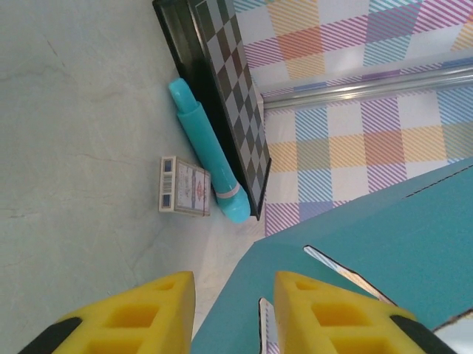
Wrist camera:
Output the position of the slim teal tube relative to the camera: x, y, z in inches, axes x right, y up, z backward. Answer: (-1.3, 1.3, -14.6)
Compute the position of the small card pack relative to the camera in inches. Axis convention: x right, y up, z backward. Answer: (-2.0, -0.4, -12.6)
